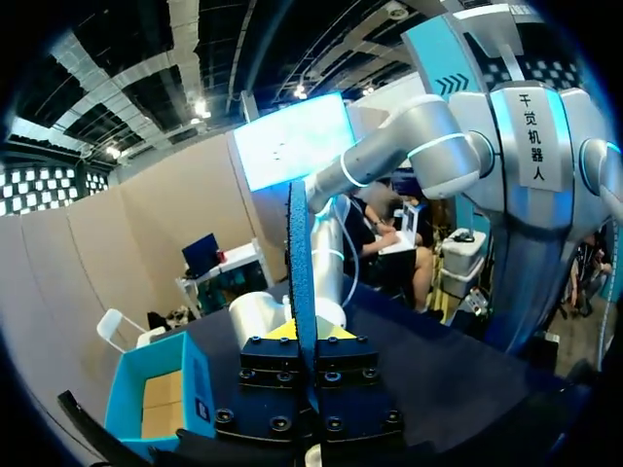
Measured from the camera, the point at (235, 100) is 4.43 m away.
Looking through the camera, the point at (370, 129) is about 2.31 m away.
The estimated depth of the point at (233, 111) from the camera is 4.87 m.
